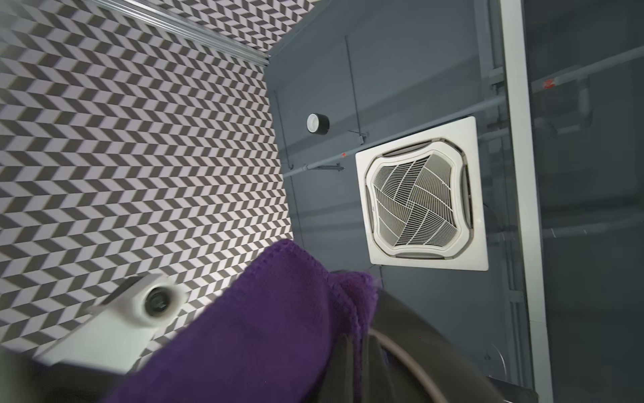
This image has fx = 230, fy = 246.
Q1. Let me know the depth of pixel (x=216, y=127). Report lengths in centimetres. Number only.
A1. 65.6

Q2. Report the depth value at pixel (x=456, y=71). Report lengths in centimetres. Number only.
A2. 146.2

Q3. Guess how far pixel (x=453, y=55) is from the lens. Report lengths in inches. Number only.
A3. 57.2

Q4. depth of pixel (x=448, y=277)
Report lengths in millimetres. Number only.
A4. 1649

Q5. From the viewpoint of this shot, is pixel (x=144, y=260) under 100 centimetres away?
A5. Yes.

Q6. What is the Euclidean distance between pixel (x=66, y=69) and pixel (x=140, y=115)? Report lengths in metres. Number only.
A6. 0.126

